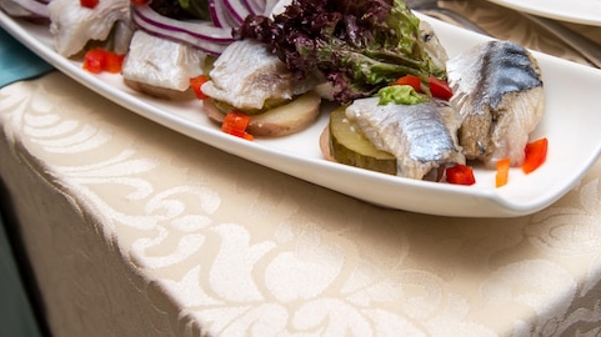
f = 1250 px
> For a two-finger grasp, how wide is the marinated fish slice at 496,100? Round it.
4 cm.
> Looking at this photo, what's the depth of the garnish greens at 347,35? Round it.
54 cm.
